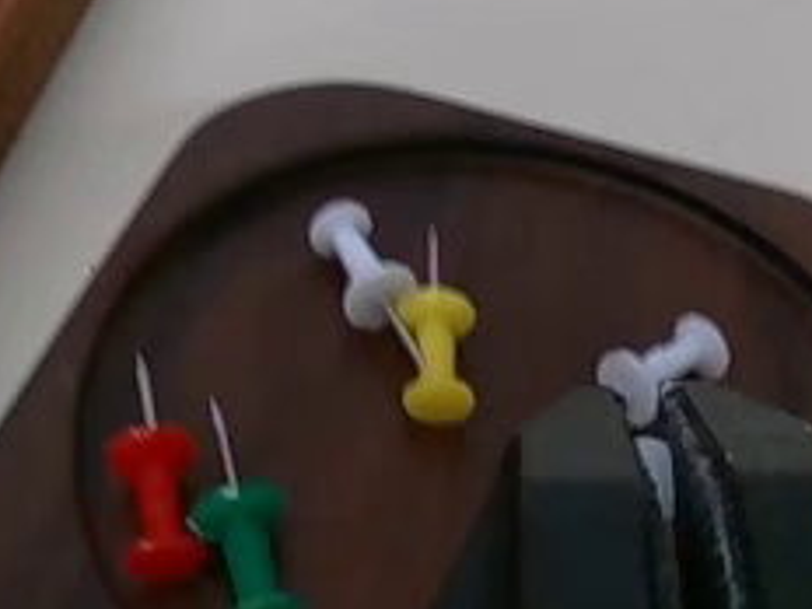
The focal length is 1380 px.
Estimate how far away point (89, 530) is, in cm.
13.4
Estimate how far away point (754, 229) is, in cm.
17.5
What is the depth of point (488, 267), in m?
0.165
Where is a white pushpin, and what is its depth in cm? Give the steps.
Position in the image: (337, 222)
Endpoints: (332, 200), (399, 335)
Size in pixels = sqrt((399 - 332)^2 + (335 - 200)^2) = 151 px
Real size ≈ 1.9 cm
Distance from the camera = focal length * real size / size in pixels = 1380 * 1.9 / 151 = 17.4 cm
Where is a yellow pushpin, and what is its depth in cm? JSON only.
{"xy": [439, 316], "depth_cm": 15.6}
